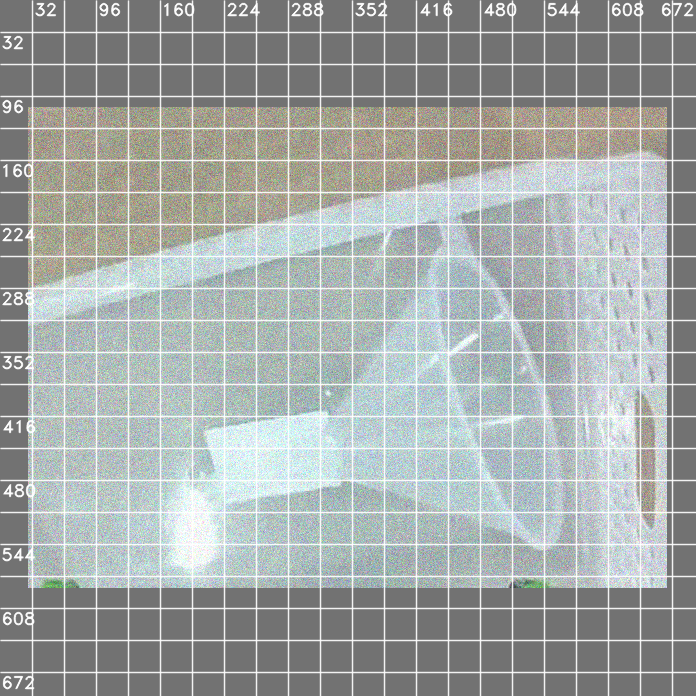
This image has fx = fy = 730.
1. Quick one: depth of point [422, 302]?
0.28 metres
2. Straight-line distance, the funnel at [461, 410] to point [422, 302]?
0.05 metres
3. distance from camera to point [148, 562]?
0.31 metres
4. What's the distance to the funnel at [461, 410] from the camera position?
0.29 metres
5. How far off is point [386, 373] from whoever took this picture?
0.29 metres
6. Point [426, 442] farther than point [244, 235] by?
0.04 metres
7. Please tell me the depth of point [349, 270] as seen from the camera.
0.27 metres
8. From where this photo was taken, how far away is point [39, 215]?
0.26 metres
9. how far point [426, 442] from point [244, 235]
0.11 metres
